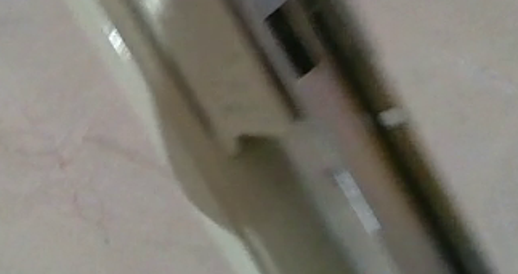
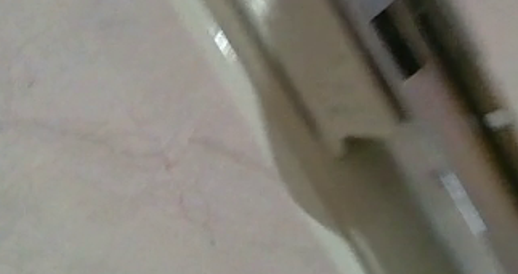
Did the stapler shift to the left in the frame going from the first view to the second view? no
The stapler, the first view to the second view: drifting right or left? right
